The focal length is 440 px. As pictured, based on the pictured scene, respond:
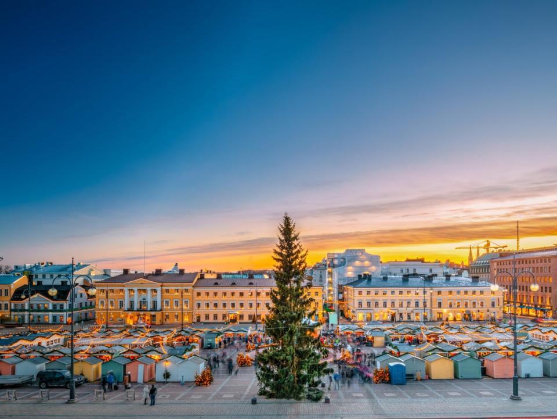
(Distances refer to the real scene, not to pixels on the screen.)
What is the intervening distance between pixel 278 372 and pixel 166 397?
394 inches

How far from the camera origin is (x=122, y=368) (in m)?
38.4

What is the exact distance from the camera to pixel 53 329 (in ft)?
249

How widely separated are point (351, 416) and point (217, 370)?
19.4 metres

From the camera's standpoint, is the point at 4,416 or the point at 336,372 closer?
the point at 4,416

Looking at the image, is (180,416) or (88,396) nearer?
(180,416)

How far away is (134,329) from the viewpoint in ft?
206

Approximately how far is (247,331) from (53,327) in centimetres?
4078

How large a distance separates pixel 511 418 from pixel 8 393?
35.4m

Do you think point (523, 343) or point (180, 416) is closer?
point (180, 416)

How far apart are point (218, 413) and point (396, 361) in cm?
1703

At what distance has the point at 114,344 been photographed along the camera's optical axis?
49.2 meters

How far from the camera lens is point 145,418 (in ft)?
93.9

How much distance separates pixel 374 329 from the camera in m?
60.8

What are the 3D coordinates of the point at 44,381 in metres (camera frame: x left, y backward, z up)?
(19.52, -36.62, -14.32)

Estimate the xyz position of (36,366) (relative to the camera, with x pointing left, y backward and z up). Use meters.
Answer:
(21.39, -38.88, -13.92)

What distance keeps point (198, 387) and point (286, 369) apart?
1105cm

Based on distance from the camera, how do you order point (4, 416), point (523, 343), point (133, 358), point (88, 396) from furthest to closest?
point (523, 343)
point (133, 358)
point (88, 396)
point (4, 416)

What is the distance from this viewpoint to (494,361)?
129ft

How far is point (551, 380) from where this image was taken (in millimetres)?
38000

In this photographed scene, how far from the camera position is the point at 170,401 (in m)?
32.7

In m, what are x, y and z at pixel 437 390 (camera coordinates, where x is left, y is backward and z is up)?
(-12.62, -34.94, -14.40)

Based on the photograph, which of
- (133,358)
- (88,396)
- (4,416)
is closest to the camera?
(4,416)
